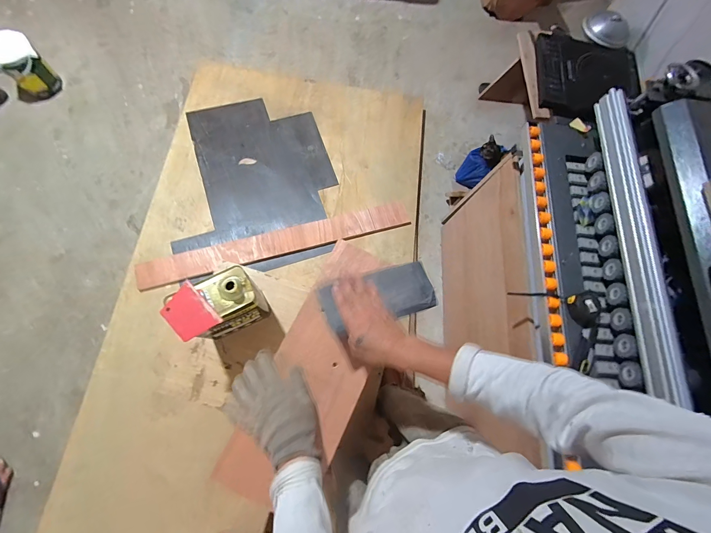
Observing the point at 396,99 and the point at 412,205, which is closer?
the point at 412,205

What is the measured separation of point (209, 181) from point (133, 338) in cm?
75.4

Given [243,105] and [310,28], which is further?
[310,28]

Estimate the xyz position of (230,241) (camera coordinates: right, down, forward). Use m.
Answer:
(-0.561, -0.111, 1.424)

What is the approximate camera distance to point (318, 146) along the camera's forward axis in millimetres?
1617

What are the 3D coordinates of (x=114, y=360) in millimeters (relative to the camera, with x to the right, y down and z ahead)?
(-923, 360, 1222)

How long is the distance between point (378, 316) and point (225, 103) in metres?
1.621

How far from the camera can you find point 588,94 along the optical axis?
3.303ft

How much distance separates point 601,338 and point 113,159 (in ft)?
6.929

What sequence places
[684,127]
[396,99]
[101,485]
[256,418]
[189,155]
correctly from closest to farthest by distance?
[256,418] < [684,127] < [101,485] < [189,155] < [396,99]

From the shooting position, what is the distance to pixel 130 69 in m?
1.704

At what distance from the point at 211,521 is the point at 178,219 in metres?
1.193

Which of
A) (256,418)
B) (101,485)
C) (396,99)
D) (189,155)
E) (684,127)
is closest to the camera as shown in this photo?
(256,418)

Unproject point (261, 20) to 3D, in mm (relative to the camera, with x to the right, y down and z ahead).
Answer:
(-561, -1466, 1896)

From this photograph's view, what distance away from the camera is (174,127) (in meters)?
1.657

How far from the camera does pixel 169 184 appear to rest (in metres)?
1.496

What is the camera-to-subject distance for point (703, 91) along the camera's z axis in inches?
44.40

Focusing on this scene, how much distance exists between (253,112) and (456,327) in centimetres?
143.2

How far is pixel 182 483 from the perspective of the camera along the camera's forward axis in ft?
3.793

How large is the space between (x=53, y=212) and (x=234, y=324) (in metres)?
1.305

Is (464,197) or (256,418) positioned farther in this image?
(464,197)

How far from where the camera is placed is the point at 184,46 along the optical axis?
1.773 meters

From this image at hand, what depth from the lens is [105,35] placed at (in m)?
1.730
